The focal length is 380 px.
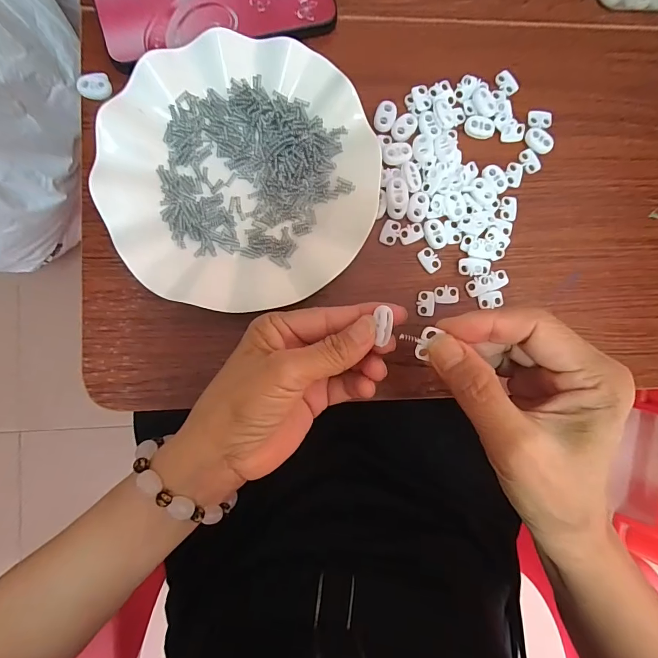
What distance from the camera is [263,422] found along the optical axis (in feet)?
0.635

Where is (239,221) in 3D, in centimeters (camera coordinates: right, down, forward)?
(-6.4, -7.7, 27.4)

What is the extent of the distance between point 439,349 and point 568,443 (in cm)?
6.9

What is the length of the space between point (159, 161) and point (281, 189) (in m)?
0.087

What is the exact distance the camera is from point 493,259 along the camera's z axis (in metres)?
0.290

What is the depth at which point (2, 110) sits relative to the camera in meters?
0.455

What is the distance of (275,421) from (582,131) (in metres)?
0.324

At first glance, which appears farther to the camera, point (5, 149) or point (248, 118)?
point (5, 149)

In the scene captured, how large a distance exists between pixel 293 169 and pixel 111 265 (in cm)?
14.6

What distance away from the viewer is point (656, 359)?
30.0 cm

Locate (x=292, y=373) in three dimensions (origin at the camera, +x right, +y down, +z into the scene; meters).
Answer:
(-0.019, 0.023, 0.194)

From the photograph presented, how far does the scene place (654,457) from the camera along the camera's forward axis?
0.820m

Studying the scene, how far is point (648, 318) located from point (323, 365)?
0.271m

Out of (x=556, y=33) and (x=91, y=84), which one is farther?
(x=556, y=33)

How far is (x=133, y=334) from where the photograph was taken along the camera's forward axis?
0.888ft

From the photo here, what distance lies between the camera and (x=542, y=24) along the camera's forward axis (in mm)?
300

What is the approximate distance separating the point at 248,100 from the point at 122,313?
174 millimetres

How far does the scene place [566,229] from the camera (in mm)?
300

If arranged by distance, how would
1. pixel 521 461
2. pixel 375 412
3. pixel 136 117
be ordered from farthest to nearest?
1. pixel 375 412
2. pixel 136 117
3. pixel 521 461

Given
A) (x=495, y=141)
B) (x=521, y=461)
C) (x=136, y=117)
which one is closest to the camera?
(x=521, y=461)

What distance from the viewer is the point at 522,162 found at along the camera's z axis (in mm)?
296

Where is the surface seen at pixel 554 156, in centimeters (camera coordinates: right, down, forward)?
(17.5, -13.4, 29.8)

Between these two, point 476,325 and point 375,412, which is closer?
point 476,325
